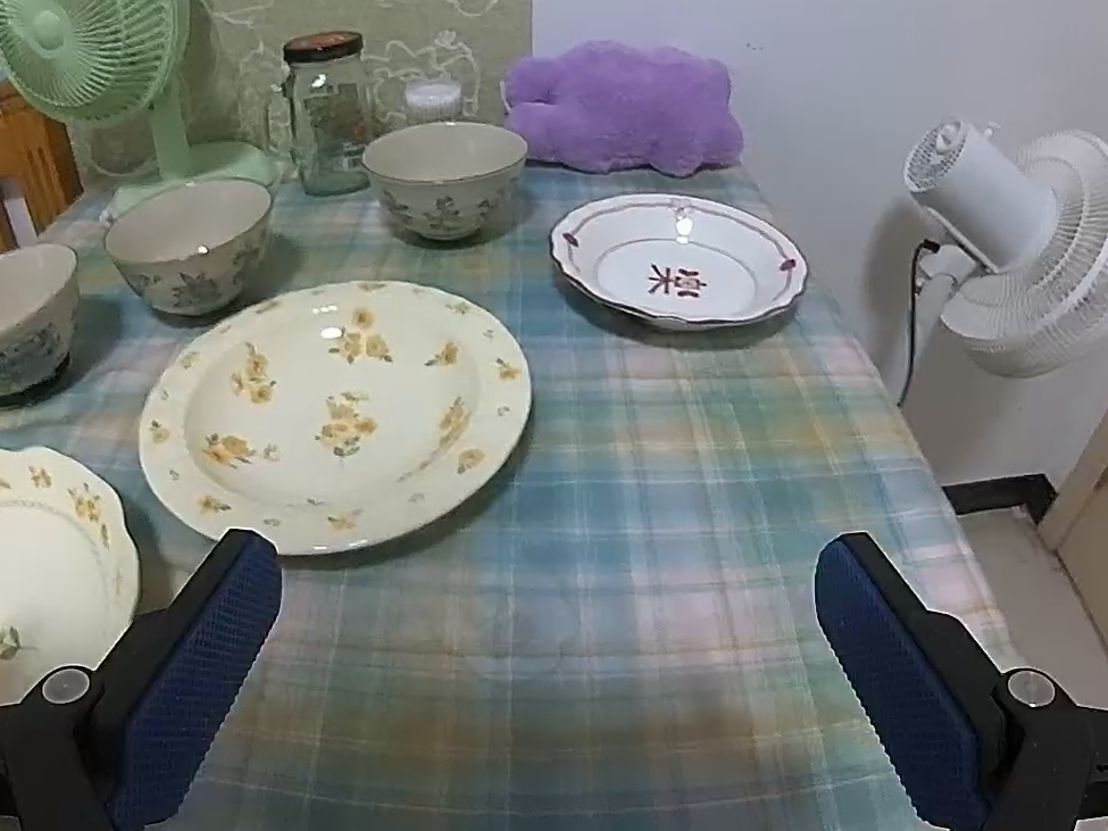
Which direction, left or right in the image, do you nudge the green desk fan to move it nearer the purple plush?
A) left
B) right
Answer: B
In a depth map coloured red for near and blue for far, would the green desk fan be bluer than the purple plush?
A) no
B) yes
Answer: A
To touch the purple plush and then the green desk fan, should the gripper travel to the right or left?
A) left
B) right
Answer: A
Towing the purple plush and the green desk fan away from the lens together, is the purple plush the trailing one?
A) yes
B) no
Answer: B
